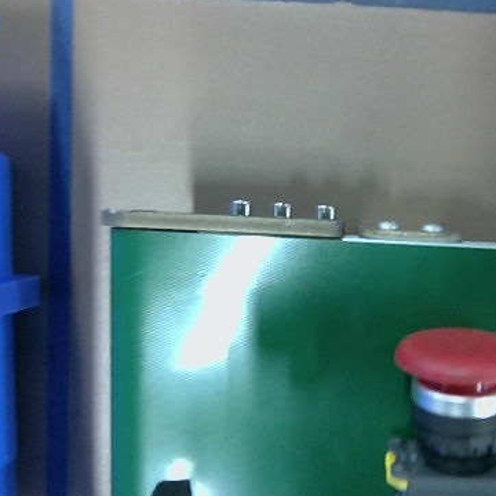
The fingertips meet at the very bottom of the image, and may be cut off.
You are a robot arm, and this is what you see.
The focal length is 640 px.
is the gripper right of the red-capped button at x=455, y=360 No
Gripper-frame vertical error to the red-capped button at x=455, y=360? Up: 0.9in
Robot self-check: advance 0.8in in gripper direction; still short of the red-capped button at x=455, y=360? Yes
